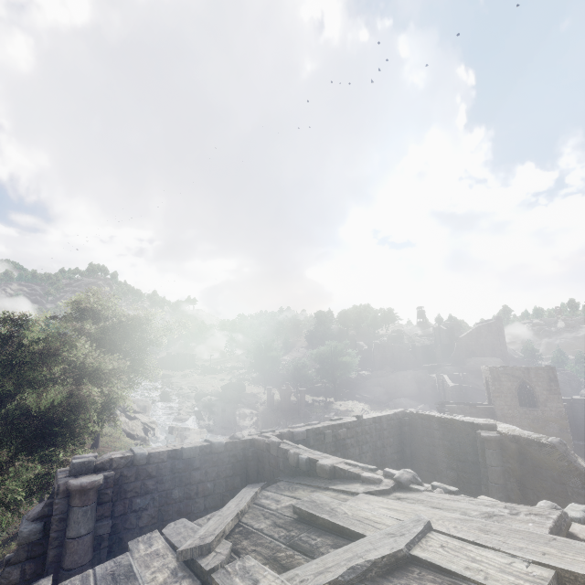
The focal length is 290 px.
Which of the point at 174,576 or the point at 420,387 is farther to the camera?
the point at 420,387

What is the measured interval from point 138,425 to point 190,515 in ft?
114

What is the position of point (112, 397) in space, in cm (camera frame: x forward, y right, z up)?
(1475, -906, -528)

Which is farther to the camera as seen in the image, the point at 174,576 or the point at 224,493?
the point at 224,493

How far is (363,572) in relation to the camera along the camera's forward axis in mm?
3879

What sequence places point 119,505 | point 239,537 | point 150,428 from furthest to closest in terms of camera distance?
point 150,428
point 119,505
point 239,537

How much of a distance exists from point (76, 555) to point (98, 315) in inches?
732

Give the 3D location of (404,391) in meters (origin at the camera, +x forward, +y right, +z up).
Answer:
(65.81, 25.19, -22.31)

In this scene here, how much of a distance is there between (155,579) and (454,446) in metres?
14.0

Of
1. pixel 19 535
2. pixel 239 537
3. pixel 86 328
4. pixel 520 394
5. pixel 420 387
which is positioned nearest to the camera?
pixel 239 537

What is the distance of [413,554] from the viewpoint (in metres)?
4.01

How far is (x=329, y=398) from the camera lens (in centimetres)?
6781

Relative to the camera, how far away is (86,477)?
7875mm

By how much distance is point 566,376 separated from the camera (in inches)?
2667

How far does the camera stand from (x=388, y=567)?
3938 millimetres

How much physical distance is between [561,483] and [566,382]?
2927 inches

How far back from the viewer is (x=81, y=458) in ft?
27.9

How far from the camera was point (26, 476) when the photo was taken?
353 inches

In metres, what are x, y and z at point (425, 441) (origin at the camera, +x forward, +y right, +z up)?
(15.53, 7.06, -7.94)

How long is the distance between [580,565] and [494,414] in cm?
3764

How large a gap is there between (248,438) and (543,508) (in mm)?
9036

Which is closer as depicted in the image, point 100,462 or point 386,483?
point 386,483

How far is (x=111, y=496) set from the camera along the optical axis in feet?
26.7
